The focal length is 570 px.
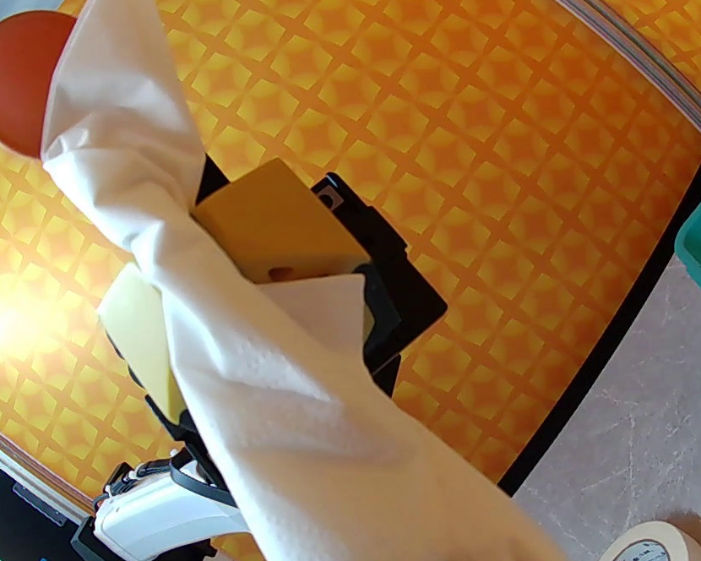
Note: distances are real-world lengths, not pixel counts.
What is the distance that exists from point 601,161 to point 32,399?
886mm

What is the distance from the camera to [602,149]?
2.417ft

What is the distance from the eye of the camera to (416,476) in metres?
0.087

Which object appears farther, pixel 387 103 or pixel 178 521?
pixel 387 103

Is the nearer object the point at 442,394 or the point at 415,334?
the point at 415,334

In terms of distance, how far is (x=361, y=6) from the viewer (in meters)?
0.704

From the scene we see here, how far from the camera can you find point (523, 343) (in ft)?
2.482

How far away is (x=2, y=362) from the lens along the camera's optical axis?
70.6cm

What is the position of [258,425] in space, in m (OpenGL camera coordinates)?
(-0.014, -0.023, -0.087)

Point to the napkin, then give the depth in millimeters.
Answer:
[341, 442], 87 millimeters

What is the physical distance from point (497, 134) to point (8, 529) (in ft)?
3.250

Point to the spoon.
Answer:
[12,78]

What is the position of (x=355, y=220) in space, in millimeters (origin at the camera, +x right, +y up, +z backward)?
(2, 20, -190)

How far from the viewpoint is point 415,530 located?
0.082 m

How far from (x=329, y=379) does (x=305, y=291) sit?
3.5 cm

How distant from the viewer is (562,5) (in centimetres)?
71.2

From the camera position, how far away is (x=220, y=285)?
0.093 m

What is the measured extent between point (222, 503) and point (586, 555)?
402mm

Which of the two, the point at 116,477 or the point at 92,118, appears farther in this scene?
the point at 116,477
